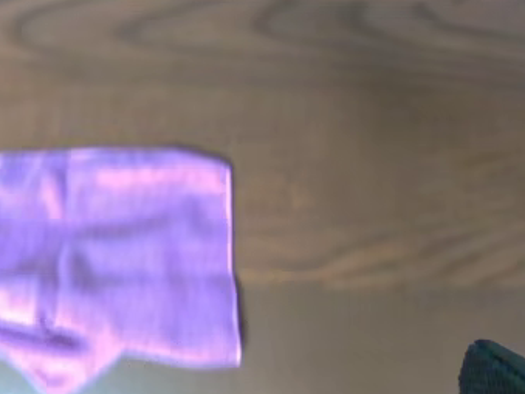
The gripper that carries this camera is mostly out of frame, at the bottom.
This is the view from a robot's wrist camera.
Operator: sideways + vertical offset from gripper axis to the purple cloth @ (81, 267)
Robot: 4.5 inches to the left and 6.2 inches down
